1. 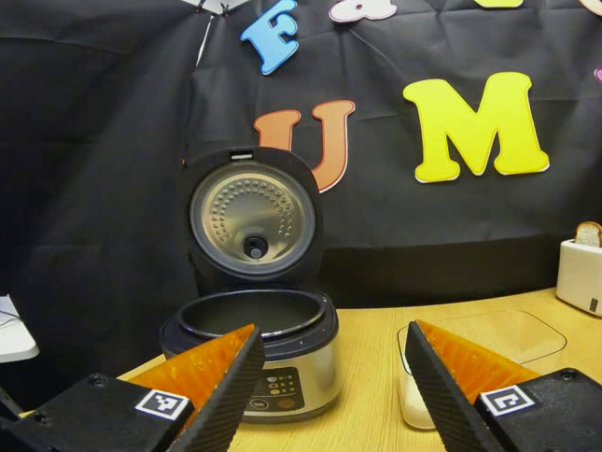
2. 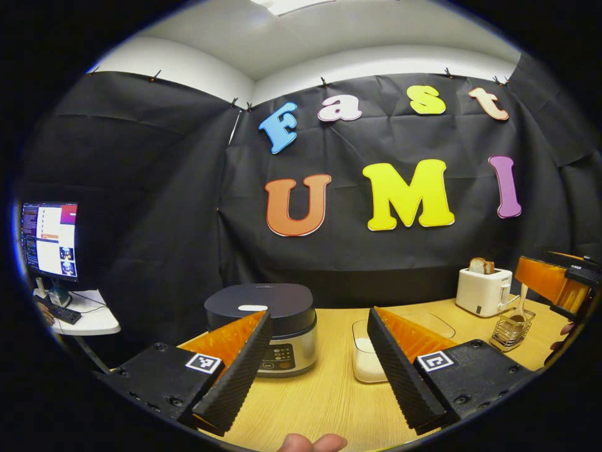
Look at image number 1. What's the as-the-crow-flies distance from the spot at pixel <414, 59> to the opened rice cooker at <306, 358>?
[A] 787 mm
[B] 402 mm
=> [A]
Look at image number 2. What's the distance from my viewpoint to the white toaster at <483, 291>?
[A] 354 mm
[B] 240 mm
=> [A]
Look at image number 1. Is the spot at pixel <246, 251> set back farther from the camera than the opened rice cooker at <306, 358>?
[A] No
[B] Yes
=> [B]
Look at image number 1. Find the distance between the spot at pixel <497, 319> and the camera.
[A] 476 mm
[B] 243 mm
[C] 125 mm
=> [A]
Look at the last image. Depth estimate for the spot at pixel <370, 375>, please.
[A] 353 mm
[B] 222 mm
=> [B]
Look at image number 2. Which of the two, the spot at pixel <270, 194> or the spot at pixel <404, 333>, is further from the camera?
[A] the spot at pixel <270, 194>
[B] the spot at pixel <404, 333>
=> [A]
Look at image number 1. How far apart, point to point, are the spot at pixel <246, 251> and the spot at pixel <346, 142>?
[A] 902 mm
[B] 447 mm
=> [B]
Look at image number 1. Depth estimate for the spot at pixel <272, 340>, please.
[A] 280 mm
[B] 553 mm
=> [A]
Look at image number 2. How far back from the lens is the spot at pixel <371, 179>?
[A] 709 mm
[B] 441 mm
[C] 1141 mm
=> [A]
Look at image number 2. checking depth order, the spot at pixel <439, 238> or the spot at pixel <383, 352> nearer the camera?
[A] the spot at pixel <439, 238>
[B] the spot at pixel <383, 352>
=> [B]
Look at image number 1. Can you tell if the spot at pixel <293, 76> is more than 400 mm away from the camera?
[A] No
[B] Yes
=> [B]
